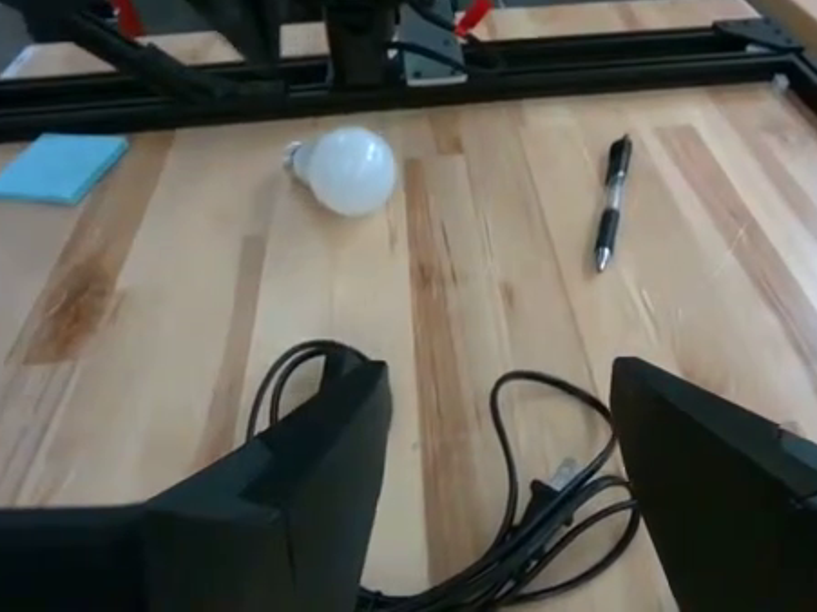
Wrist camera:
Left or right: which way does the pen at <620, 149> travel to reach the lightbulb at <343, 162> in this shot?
Left
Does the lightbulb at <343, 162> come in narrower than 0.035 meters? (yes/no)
No
